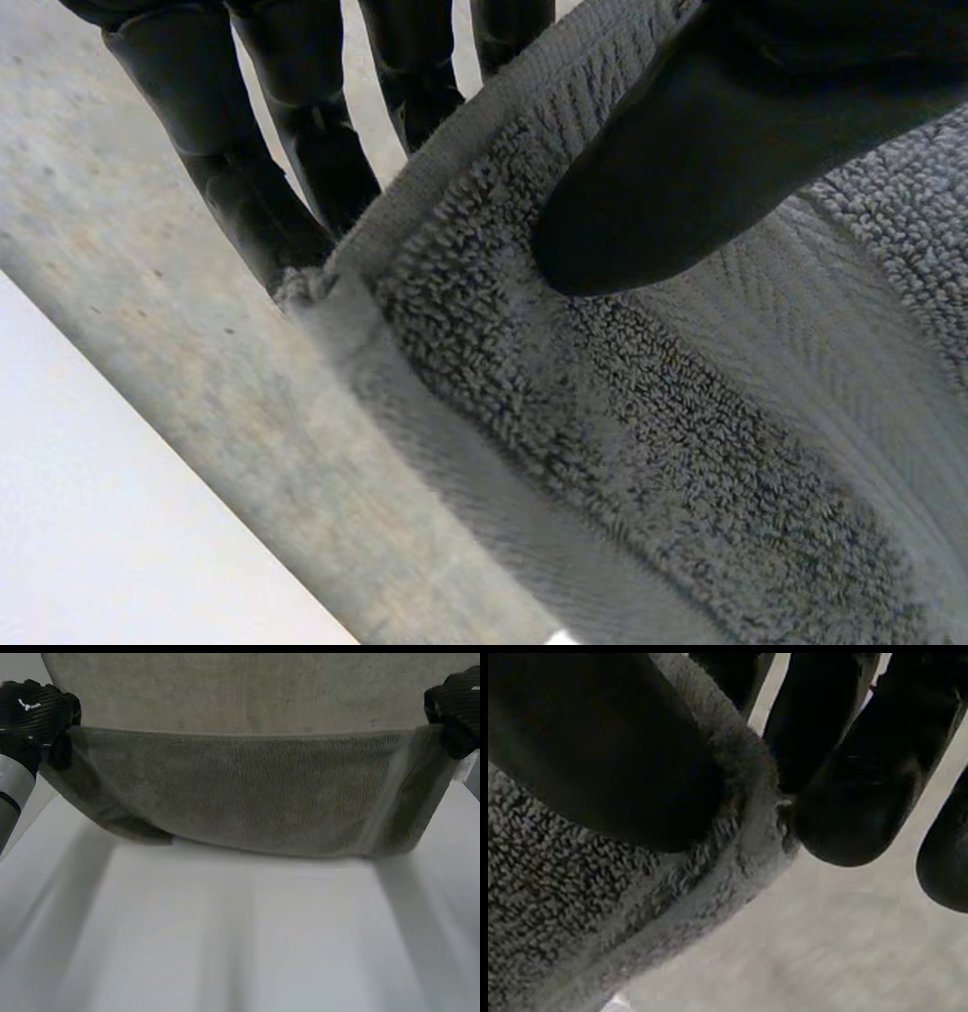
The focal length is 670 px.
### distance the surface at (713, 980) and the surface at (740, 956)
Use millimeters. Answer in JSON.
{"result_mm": 39}

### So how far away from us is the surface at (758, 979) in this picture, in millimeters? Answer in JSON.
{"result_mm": 670}

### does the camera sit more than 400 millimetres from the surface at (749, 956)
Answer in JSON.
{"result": true}

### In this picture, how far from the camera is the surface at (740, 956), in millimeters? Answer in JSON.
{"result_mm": 676}

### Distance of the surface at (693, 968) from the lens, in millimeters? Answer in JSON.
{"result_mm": 691}

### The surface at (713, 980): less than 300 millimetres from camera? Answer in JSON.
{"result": false}

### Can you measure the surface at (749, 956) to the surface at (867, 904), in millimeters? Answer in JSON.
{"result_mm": 132}

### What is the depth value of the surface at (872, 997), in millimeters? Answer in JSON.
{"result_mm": 635}

